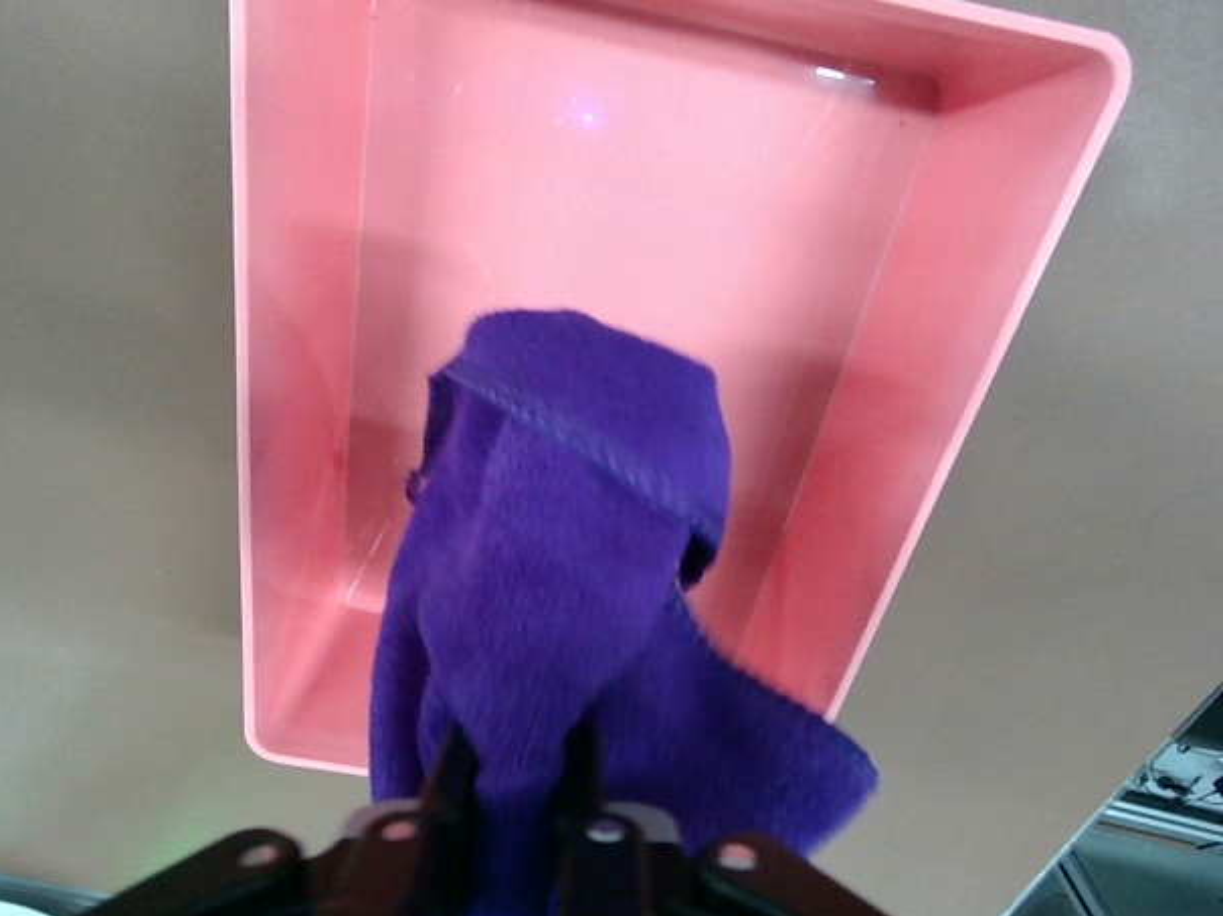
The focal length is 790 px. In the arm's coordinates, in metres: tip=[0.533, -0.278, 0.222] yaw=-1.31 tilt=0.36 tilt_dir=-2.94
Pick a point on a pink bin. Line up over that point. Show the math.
Pink bin: pixel (811, 193)
Where the gripper would land: (529, 773)
Offset right in the picture ≈ 0.104 m
Offset up in the picture ≈ 0.090 m
Picture right, in the arm's axes = (cos(yaw), sin(yaw)) = (cos(-1.31), sin(-1.31)) = (0.258, -0.966)
Picture up, in the arm's axes = (-sin(yaw), cos(yaw)) = (0.966, 0.258)
Move = offset right × picture right + offset up × picture up = 0.104 × (0.258, -0.966) + 0.090 × (0.966, 0.258) = (0.114, -0.077) m
Target = tip + move = (0.533, -0.278) + (0.114, -0.077) = (0.647, -0.355) m
Distance to move = √(0.114² + (-0.077)²) = 0.138 m
Already lined up (within 0.02 m)? 0.138 ≥ 0.02, so no
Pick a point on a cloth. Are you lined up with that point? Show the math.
Cloth: pixel (569, 486)
Where the gripper would land: (529, 773)
Offset right in the picture ≈ 0.008 m
Offset up in the picture ≈ 0.059 m
Picture right, in the arm's axes = (cos(yaw), sin(yaw)) = (cos(-1.31), sin(-1.31)) = (0.258, -0.966)
Picture up, in the arm's axes = (-sin(yaw), cos(yaw)) = (0.966, 0.258)
Move = offset right × picture right + offset up × picture up = 0.008 × (0.258, -0.966) + 0.059 × (0.966, 0.258) = (0.059, 0.007) m
Target = tip + move = (0.533, -0.278) + (0.059, 0.007) = (0.592, -0.271) m
Distance to move = √(0.059² + 0.007²) = 0.059 m
Lined up (within 0.02 m)? 0.059 ≥ 0.02, so no
